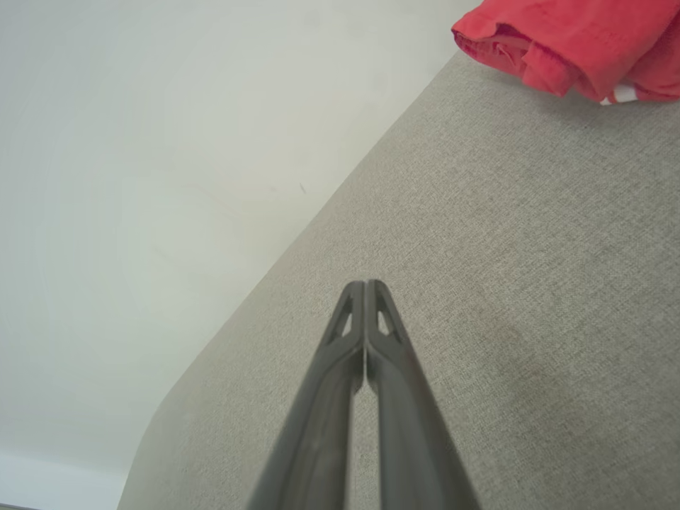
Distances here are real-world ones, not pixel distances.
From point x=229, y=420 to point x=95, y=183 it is 484 mm.
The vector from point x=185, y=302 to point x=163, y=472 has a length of 376 mm.
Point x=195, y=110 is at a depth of 561 mm.
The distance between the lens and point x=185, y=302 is 732 mm.
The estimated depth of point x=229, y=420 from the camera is 334 mm.
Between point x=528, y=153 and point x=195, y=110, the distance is 510 mm.
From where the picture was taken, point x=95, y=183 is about 610 mm away.
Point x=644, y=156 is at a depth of 145 mm.
